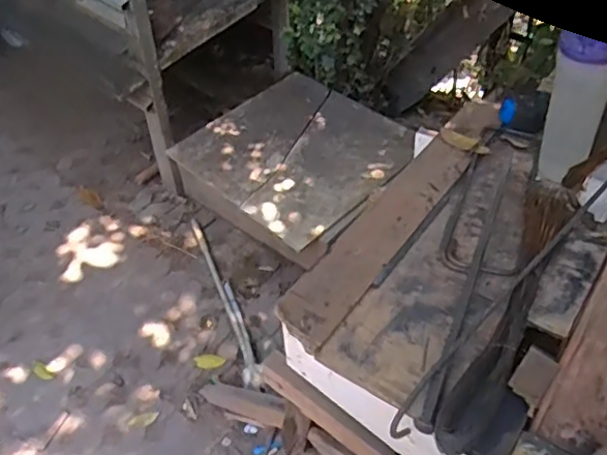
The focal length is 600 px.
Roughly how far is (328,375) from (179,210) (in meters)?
1.239

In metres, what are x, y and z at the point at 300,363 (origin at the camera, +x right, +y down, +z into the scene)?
(-0.004, 0.188, 0.827)

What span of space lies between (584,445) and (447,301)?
237 millimetres

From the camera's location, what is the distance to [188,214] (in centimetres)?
190.2

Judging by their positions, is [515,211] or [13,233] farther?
[13,233]

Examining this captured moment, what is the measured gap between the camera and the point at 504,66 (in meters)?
1.757

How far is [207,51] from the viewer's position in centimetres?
224.3

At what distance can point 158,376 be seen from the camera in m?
1.561

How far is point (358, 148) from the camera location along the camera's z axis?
1.791 m

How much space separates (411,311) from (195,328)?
997 millimetres

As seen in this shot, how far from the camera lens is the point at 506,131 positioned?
102.5 centimetres

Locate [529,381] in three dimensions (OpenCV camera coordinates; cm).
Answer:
(24.5, 16.6, 64.5)

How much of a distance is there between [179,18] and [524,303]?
139.6cm

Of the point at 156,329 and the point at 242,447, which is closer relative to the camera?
the point at 242,447

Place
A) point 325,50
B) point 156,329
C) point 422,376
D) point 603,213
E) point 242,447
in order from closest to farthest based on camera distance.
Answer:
1. point 422,376
2. point 603,213
3. point 242,447
4. point 156,329
5. point 325,50

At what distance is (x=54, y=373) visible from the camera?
5.166ft

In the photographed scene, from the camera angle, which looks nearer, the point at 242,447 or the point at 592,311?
the point at 592,311

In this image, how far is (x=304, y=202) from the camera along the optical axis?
1.663 m

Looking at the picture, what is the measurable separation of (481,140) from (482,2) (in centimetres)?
78.5

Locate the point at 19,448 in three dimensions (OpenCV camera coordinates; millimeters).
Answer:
(-693, 538, 1454)

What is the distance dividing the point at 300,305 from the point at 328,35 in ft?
4.141

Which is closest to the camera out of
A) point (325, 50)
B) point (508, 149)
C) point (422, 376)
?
point (422, 376)

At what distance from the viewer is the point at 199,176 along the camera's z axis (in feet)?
5.783
